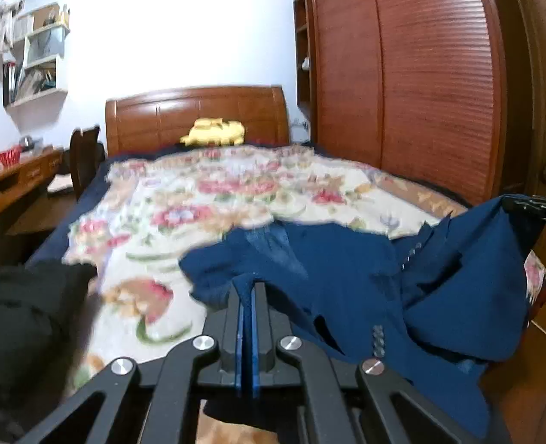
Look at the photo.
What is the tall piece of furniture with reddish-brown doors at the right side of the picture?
A wardrobe
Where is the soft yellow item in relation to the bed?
The soft yellow item is on the bed, near the head end.
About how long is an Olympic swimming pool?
50 metres
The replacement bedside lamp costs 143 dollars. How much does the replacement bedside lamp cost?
The replacement bedside lamp costs 143 dollars.
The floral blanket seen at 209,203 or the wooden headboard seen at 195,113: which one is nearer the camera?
I'd say the floral blanket.
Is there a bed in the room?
Yes, there is.
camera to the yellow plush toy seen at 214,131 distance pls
About 1.77 metres.
